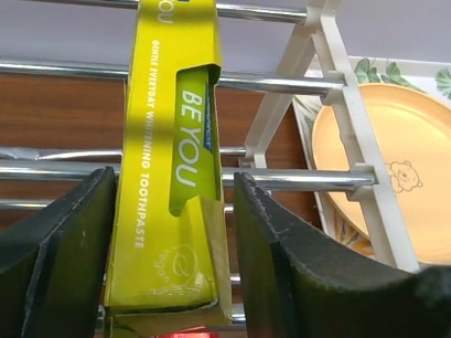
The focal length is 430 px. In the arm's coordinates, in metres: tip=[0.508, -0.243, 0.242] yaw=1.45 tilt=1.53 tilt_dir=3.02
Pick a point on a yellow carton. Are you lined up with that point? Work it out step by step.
Yellow carton: at (169, 284)
Going straight down, the gripper lands at: (173, 185)
Gap right in the picture ≈ 0.000 m
Gap up in the picture ≈ -0.034 m
Picture right, in the arm's axes = (cos(yaw), sin(yaw)) = (cos(1.45), sin(1.45)) = (0.121, 0.993)
Picture up, in the arm's axes = (-sin(yaw), cos(yaw)) = (-0.993, 0.121)
Move = gap right × picture right + gap up × picture up = 0.000 × (0.121, 0.993) + (-0.034) × (-0.993, 0.121) = (0.034, -0.004) m
Goal = tip + move = (0.508, -0.243) + (0.034, -0.004) = (0.542, -0.247) m
Length of the move = √(0.034² + (-0.004)²) = 0.034 m
Lined up (within 0.02 m)? 0.034 ≥ 0.02, so no
